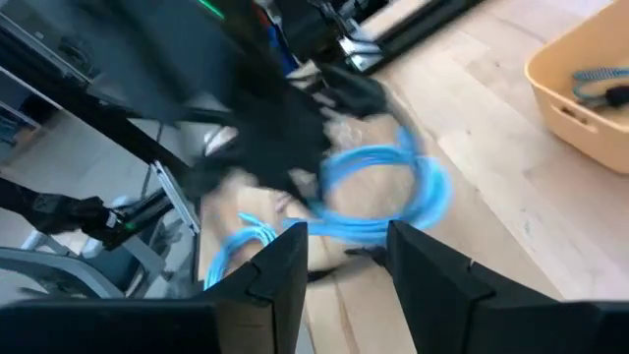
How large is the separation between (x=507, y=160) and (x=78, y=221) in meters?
0.78

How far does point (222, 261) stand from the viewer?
0.48 meters

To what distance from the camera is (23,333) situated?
35mm

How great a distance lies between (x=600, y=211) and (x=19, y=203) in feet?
3.10

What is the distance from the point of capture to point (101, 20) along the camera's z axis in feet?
0.46

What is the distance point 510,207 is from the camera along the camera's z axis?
0.32 m

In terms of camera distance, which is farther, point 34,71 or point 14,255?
point 14,255

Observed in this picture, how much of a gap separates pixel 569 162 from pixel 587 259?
0.10 metres

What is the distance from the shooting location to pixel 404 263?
8.9 cm

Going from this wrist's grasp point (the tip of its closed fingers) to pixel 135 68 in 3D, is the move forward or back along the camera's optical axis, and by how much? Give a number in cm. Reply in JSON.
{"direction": "forward", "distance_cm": 4.2}

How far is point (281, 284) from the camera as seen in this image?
6.3cm

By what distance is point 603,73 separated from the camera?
32.0 centimetres

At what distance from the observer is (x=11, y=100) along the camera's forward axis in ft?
15.94

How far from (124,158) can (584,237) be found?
3994mm

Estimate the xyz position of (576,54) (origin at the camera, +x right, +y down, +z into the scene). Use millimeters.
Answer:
(263, -126, 317)

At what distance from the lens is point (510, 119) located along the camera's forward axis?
375 millimetres

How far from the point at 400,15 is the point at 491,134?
356mm

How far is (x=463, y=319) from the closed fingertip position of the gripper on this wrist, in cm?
5.2

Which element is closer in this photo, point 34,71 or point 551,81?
point 551,81

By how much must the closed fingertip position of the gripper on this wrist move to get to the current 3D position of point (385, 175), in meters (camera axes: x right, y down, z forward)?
(0.084, -0.023, 0.320)

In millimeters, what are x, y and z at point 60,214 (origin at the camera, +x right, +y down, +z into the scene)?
(-510, 71, 627)

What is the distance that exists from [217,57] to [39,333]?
13.5 centimetres

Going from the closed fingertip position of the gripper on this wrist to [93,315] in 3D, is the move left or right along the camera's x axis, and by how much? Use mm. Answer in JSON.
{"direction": "left", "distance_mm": 35}

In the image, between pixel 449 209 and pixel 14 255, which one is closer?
pixel 449 209

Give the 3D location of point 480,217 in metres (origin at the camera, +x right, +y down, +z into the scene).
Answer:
(0.172, 0.041, 0.330)

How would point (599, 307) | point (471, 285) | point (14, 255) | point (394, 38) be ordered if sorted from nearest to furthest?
point (599, 307)
point (471, 285)
point (394, 38)
point (14, 255)

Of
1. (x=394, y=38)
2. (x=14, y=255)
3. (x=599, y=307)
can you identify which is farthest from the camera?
(x=14, y=255)
